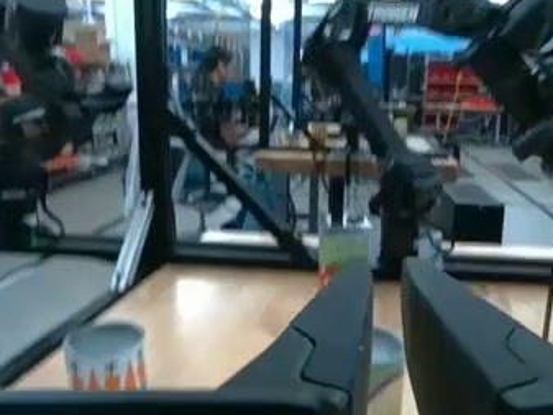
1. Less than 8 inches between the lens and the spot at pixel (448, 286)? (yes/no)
yes
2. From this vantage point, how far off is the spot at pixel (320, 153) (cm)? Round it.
212
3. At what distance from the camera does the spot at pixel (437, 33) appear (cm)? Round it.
64
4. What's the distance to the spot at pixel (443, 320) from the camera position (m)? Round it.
0.08
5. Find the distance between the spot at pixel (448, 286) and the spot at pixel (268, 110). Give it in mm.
2333
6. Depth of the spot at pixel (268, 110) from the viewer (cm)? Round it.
238
